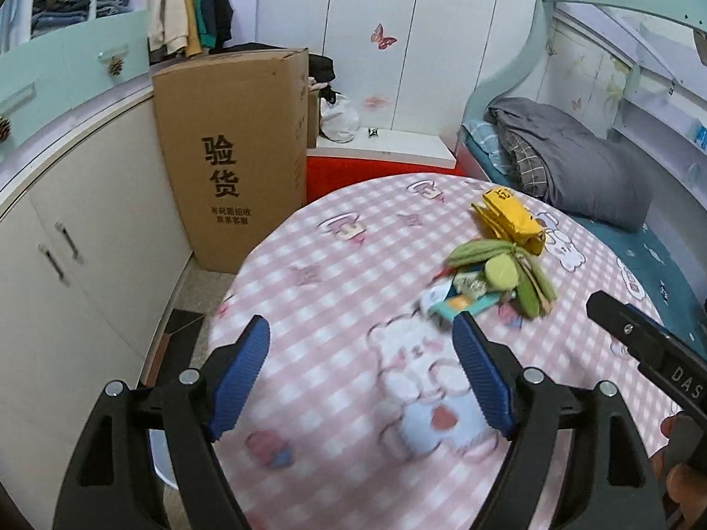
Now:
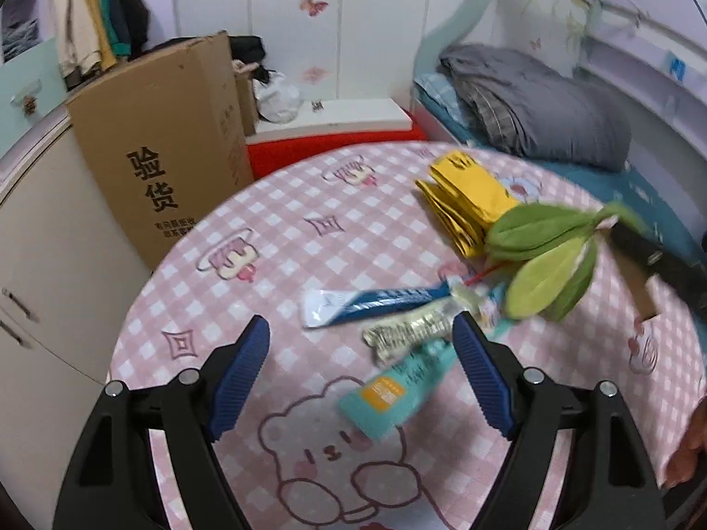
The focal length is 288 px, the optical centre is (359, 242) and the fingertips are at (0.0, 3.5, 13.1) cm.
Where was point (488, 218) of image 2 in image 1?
[517, 230]
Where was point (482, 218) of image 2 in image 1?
[513, 230]
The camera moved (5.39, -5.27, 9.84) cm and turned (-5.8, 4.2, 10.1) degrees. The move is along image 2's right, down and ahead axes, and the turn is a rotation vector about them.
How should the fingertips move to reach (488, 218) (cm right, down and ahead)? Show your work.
In image 1: (517, 230)
Lens distortion: too large to triangulate
Estimated depth ≈ 18.2 cm
Right of the camera ≈ 8.8 cm
Down from the camera ≈ -1.6 cm
Offset = (right, down, depth) - fingertips = (8.8, -1.6, 18.2) - (0.0, 3.5, 13.1) = (8.8, -5.1, 5.1) cm
Between the fingers? no
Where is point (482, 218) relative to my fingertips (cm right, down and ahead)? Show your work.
In image 1: (513, 230)
Lens distortion: too large to triangulate
Estimated depth ≈ 18.4 cm
Right of the camera ≈ 8.4 cm
Down from the camera ≈ -1.6 cm
Offset = (right, down, depth) - fingertips = (8.4, -1.6, 18.4) - (0.0, 3.5, 13.1) = (8.4, -5.1, 5.3) cm
Between the fingers? no
